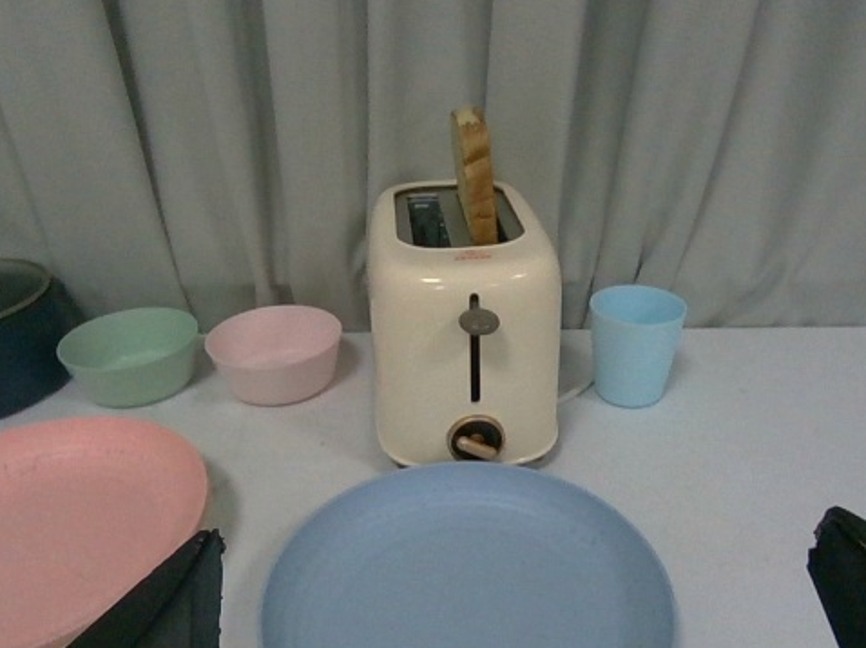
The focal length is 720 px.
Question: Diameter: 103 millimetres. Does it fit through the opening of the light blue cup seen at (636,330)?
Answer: No.

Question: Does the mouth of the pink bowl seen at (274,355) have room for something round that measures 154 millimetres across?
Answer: No.

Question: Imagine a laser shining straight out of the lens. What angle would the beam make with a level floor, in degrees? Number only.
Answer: 27

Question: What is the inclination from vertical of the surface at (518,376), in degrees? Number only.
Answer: 2

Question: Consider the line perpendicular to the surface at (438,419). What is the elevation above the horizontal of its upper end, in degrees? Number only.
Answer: 5

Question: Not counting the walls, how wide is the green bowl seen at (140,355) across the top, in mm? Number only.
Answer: 105

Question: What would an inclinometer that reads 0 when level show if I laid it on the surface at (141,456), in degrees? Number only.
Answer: 44

